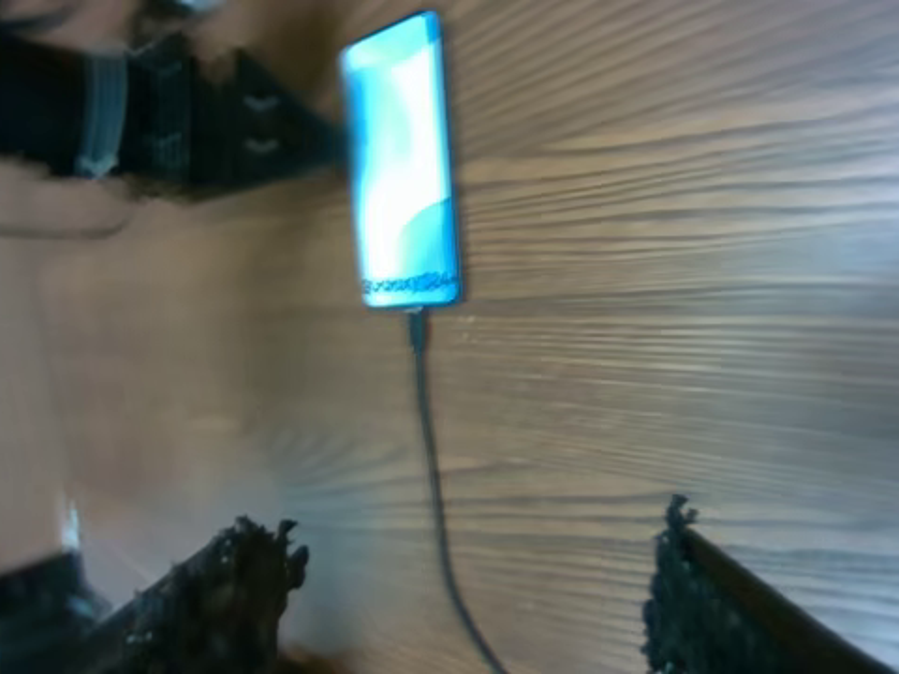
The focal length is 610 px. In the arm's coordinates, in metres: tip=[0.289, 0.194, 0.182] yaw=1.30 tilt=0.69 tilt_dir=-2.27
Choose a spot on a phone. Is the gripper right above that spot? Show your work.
Phone: pixel (392, 64)
Spot straight below the gripper: (760, 361)
Offset right in the picture ≈ -0.203 m
Offset up in the picture ≈ 0.145 m
Picture right, in the arm's axes = (cos(yaw), sin(yaw)) = (cos(1.30), sin(1.30)) = (0.267, 0.964)
Picture up, in the arm's axes = (-sin(yaw), cos(yaw)) = (-0.964, 0.267)
Move = offset right × picture right + offset up × picture up = -0.203 × (0.267, 0.964) + 0.145 × (-0.964, 0.267) = (-0.194, -0.157) m
Goal = tip + move = (0.289, 0.194) + (-0.194, -0.157) = (0.095, 0.037) m
Distance to move = √((-0.194)² + (-0.157)²) = 0.250 m
Lined up (within 0.02 m)? 0.250 ≥ 0.02, so no
